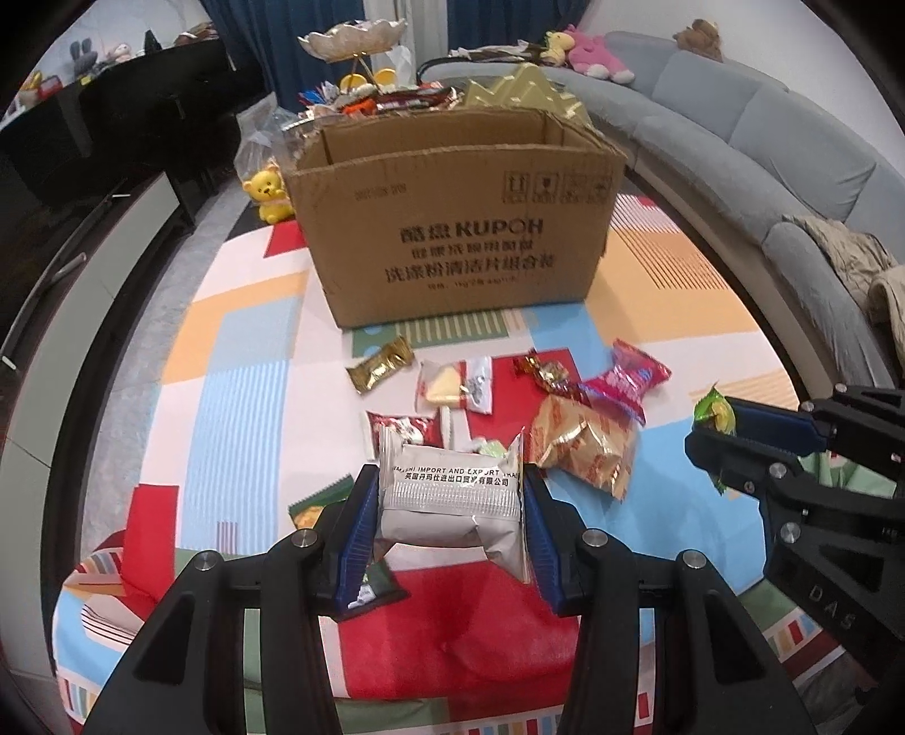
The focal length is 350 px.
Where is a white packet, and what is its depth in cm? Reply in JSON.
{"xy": [441, 498], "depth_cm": 9.9}
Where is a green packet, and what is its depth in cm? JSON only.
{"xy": [378, 590], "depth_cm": 18.0}
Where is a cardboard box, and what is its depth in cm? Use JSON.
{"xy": [429, 212], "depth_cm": 21.2}
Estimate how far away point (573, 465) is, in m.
0.206
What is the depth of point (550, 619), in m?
0.174
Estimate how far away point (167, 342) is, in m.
0.882
